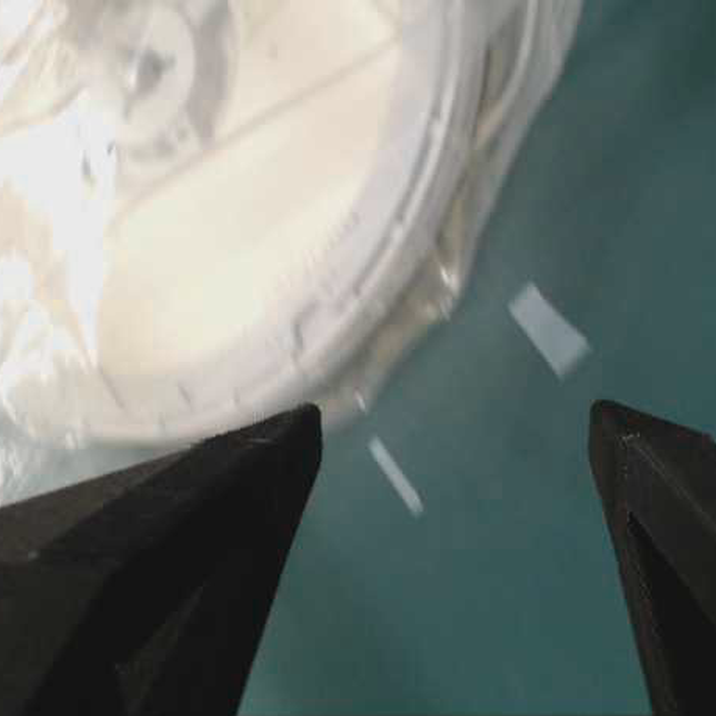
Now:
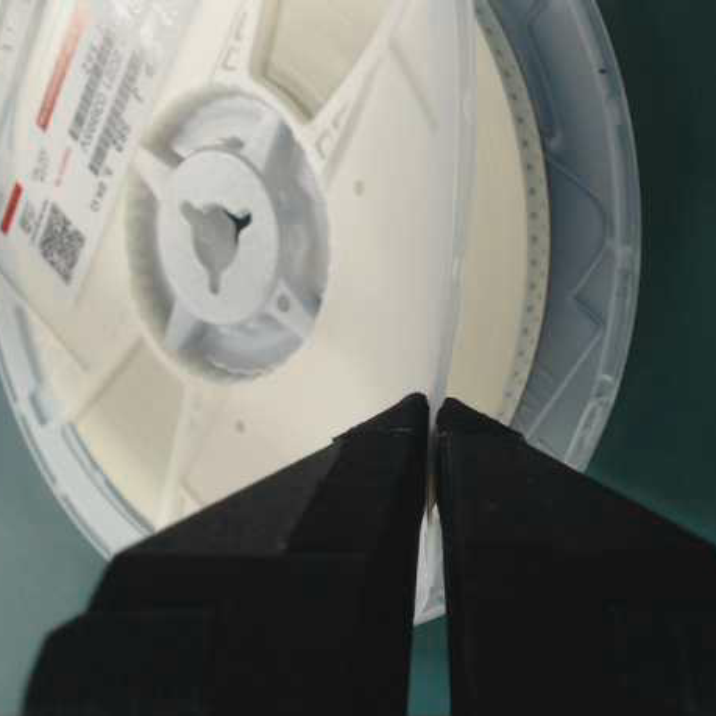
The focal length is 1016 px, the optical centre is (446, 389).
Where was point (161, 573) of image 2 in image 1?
on the gripper
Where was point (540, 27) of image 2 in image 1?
out of view
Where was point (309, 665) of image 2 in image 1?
on the gripper
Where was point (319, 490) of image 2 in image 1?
on the gripper
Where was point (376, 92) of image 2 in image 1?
out of view
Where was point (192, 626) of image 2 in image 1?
on the gripper
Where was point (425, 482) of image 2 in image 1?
on the gripper
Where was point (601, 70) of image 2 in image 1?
out of view
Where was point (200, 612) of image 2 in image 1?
on the gripper
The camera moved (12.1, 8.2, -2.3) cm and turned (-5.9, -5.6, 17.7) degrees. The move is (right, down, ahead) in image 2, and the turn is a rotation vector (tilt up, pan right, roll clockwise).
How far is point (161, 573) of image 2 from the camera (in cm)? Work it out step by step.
Match in image 1: it moves with the camera, so can't triangulate
Depth by eye: about 8.5 cm
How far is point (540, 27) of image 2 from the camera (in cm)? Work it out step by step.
Match in image 1: out of view, so can't triangulate
Depth by eye: about 15.9 cm
